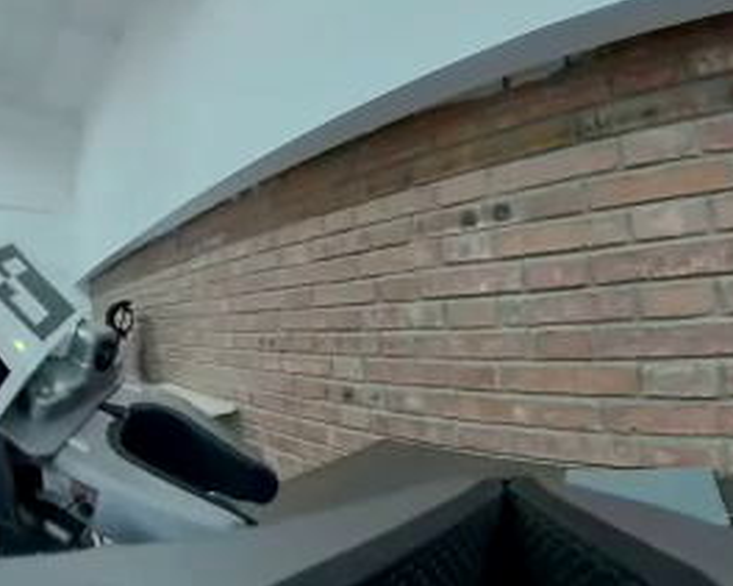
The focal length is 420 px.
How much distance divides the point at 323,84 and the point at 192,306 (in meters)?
1.194

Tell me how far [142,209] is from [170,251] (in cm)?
22.4

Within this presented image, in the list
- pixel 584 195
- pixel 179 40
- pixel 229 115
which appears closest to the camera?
pixel 584 195

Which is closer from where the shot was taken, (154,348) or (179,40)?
(179,40)

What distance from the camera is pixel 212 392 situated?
5.387 ft

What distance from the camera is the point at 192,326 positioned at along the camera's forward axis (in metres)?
1.754

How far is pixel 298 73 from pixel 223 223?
0.719m

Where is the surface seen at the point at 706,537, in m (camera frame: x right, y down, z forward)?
(0.061, 0.050, 0.056)

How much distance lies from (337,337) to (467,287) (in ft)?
1.305

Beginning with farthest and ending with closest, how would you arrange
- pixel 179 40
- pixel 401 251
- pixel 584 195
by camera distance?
pixel 179 40 → pixel 401 251 → pixel 584 195

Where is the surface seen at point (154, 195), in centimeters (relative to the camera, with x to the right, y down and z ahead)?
(-89.9, -38.7, 175.6)

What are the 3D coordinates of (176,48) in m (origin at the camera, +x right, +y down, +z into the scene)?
(-0.873, -1.013, 1.689)

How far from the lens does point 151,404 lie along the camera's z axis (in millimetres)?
239

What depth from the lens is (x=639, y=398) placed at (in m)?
0.508

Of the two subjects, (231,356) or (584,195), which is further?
(231,356)

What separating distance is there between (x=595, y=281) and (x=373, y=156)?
0.563 meters

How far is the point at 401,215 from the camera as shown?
2.802 feet

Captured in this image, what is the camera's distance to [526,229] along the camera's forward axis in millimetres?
642

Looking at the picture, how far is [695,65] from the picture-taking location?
1.363ft

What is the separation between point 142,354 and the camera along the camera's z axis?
243.8 cm

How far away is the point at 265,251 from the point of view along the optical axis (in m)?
1.274

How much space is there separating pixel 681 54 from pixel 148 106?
2.205 m

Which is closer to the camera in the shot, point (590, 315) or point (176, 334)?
point (590, 315)
